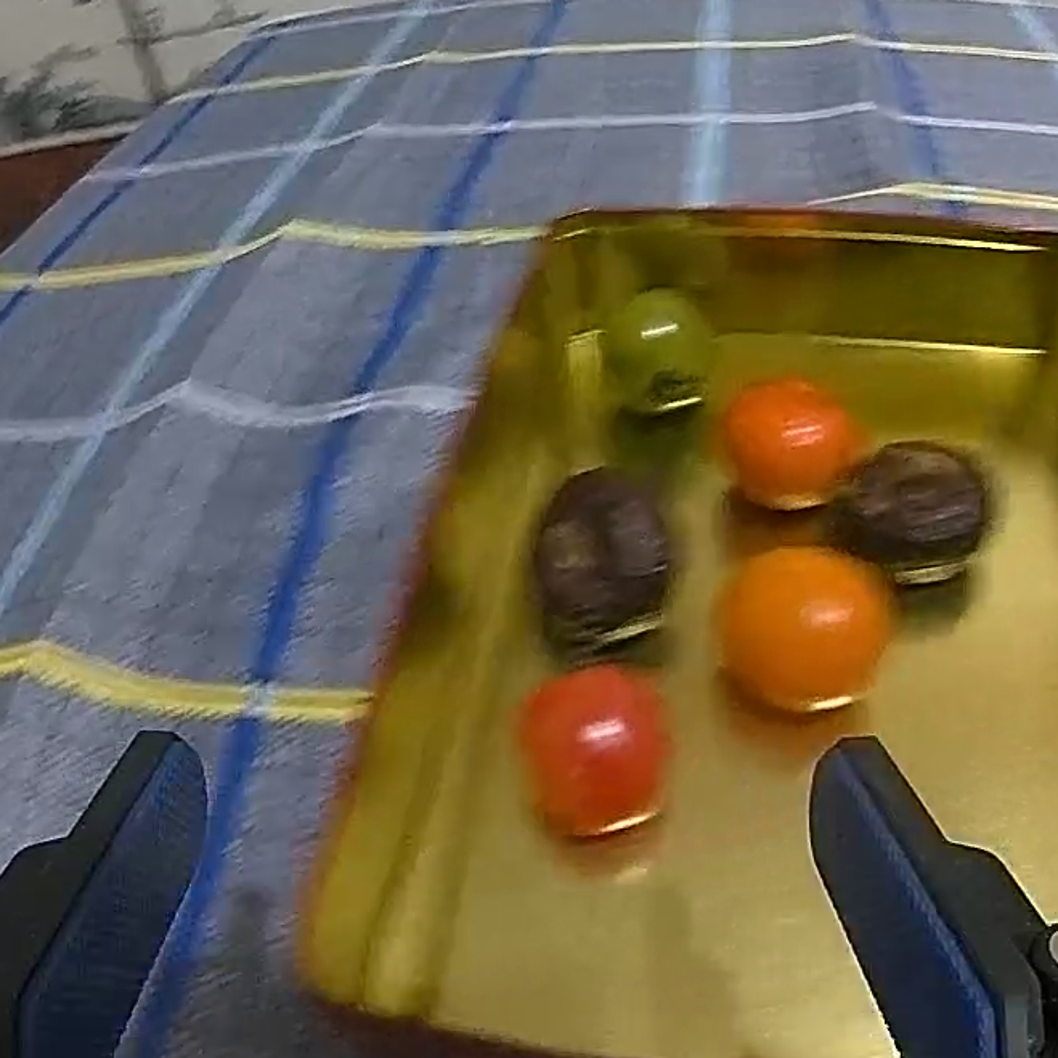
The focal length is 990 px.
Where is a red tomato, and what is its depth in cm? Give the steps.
Pixel: (593, 732)
Endpoints: (576, 670), (617, 830)
Size in the image = √((617 − 576)² + (830 − 670)²) = 165 px
Physical size ≈ 3.4 cm
Distance from the camera = focal length × physical size / size in the image = 990 × 3.4 / 165 = 20.4 cm
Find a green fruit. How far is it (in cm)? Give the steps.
Pixel: (655, 342)
Endpoints: (658, 289), (658, 415)
Size in the image = 415 − 289 = 126 px
Physical size ≈ 3.6 cm
Distance from the camera = focal length × physical size / size in the image = 990 × 3.6 / 126 = 28.3 cm
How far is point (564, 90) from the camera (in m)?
0.488
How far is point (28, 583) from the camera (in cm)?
27.7
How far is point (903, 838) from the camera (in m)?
0.089
